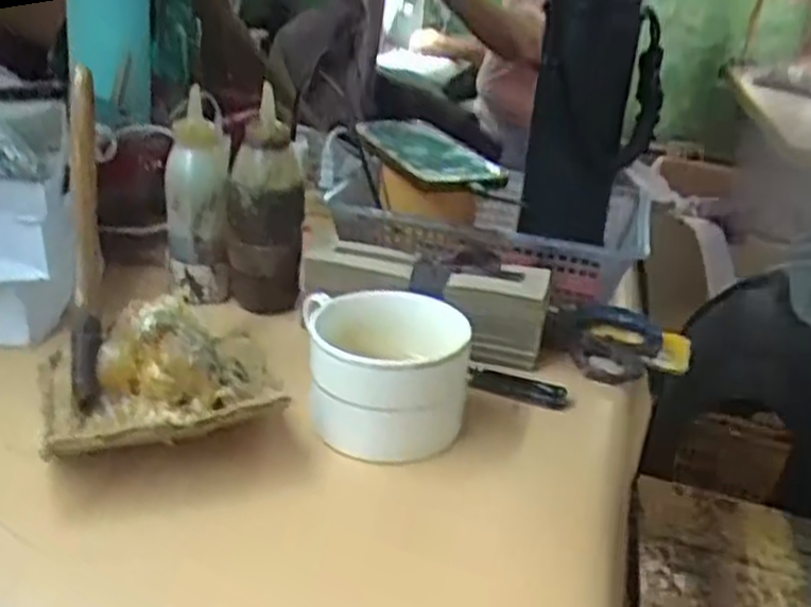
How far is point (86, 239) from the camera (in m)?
0.403
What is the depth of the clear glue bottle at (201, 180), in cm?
55.2
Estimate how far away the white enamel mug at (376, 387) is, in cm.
45.4
